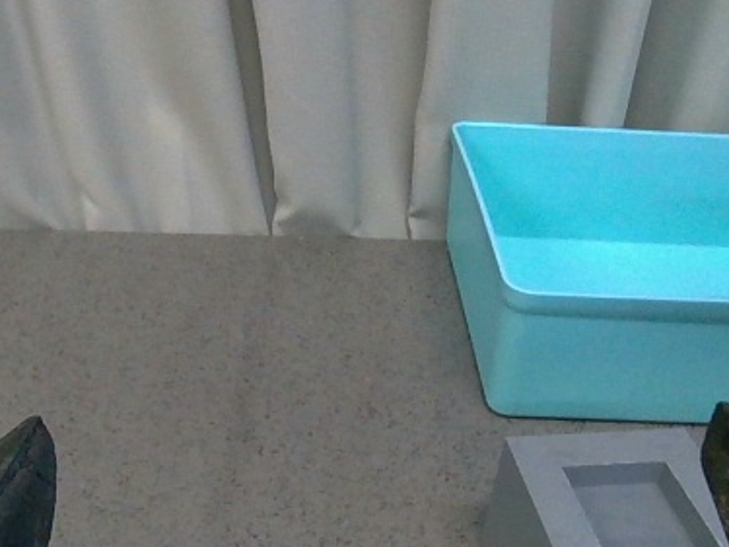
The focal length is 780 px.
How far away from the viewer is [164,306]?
56.9 centimetres

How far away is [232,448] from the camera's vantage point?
0.453 metres

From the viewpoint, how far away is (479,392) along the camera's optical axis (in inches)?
20.34

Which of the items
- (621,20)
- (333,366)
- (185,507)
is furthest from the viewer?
(621,20)

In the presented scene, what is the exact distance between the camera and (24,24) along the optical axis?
56.7 cm

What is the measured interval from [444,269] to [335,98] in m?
0.163

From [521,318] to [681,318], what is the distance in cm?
8.7

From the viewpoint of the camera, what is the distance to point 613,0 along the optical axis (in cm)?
58.8

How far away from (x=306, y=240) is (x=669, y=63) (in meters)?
0.326

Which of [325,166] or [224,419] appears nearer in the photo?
[224,419]

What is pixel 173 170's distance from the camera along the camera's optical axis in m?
0.636

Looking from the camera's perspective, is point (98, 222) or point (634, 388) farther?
point (98, 222)

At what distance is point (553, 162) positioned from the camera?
2.133 feet

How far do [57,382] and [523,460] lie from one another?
11.92 inches

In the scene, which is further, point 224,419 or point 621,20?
point 621,20

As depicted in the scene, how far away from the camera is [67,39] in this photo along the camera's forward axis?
569 millimetres

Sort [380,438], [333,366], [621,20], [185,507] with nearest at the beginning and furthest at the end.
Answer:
[185,507]
[380,438]
[333,366]
[621,20]

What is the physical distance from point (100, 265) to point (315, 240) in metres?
0.181

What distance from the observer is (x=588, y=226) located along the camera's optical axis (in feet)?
2.241

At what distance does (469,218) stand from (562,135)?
5.63 inches

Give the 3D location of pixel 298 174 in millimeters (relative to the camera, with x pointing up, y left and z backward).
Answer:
(78, 53, -616)

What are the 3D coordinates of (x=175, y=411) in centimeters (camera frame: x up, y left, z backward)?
(-8.6, 11.8, -47.5)

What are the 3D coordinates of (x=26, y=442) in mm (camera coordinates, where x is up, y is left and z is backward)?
(-20, 39, -86)
